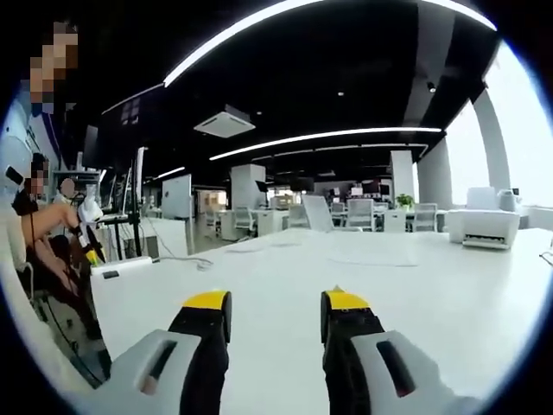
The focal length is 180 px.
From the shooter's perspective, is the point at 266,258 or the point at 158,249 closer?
the point at 266,258

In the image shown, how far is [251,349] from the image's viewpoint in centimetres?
17.7

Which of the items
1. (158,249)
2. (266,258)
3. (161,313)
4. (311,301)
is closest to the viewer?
(161,313)

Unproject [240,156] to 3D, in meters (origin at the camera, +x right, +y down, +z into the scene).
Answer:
(-0.978, -1.479, 4.866)

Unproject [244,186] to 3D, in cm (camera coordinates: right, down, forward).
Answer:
(-84.9, -65.3, 495.4)

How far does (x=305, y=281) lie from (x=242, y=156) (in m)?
4.855

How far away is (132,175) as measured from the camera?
828 millimetres

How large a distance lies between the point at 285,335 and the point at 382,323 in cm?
14.7

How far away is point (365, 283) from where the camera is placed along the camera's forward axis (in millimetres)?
354

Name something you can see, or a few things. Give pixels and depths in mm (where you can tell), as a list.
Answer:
- small white box [125,263]: 395 mm
- white table [406,277]: 338 mm
- white printer [483,226]

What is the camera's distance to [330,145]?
468.2cm

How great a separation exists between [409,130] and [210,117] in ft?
14.914

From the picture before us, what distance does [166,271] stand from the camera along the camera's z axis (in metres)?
0.419

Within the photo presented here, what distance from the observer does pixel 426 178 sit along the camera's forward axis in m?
4.111

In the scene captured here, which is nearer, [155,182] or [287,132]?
[287,132]

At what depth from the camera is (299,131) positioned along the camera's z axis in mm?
4067

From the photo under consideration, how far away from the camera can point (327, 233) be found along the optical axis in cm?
104.0

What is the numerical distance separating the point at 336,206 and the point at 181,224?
4.445 metres
